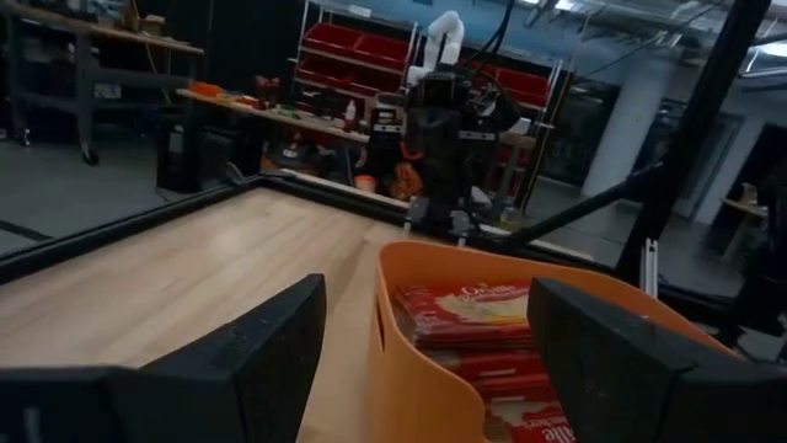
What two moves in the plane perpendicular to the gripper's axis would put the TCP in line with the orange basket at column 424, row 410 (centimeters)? 0.5 centimeters to the right and 11.0 centimeters down.
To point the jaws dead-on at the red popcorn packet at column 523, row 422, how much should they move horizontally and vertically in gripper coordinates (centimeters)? 8.0 centimeters to the right and 17.2 centimeters down.
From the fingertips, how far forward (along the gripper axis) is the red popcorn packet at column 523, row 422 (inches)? 4.7 inches.
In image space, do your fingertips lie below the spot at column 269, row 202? Yes.
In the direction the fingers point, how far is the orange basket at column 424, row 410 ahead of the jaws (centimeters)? 6.9 centimeters.
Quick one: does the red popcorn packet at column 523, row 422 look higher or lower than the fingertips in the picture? Lower.
